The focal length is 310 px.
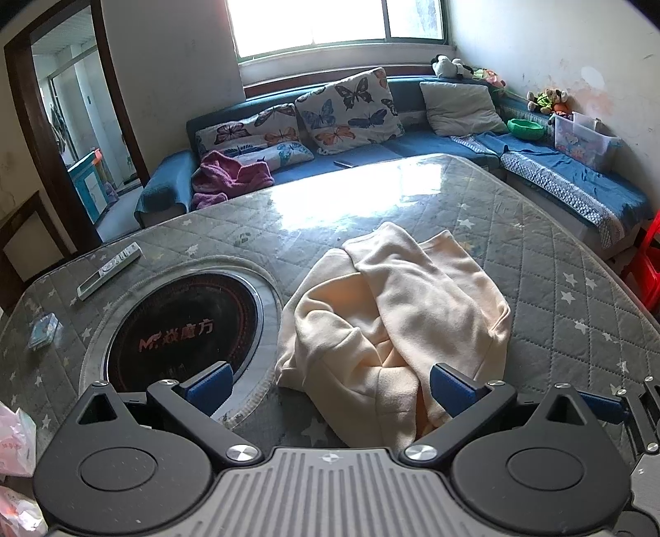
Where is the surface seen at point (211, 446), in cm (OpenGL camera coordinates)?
(-2.9, -3.7, -6.2)

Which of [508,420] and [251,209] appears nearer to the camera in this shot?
[508,420]

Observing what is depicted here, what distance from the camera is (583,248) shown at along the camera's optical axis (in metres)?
0.350

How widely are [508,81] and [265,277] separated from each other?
2.638 metres

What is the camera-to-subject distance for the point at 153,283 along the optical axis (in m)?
0.422

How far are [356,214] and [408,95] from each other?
1.764 m

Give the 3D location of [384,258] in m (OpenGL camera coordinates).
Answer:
(0.059, 0.036, -0.341)

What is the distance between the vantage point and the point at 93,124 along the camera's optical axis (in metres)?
2.510

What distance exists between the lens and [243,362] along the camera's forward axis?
0.303 m

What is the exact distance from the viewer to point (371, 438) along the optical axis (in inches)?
8.10

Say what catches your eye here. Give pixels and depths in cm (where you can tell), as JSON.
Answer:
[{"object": "white remote", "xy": [109, 271], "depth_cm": 44.7}, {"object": "grey quilted table", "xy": [557, 289], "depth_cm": 30.6}, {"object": "cream fleece garment", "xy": [392, 322], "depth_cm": 26.3}, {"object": "blue corner sofa", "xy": [433, 143], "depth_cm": 161.2}, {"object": "round black induction hob", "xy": [186, 326], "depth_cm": 35.0}, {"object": "small packet", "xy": [43, 331]}]

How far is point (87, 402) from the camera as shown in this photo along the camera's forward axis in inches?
2.63

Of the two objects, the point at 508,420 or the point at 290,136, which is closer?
the point at 508,420

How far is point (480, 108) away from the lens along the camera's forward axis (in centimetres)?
170.2

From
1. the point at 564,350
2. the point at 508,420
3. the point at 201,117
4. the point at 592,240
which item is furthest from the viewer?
the point at 201,117

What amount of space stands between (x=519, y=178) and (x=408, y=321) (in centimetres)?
159.1

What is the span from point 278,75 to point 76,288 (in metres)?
2.239

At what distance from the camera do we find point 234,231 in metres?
0.491
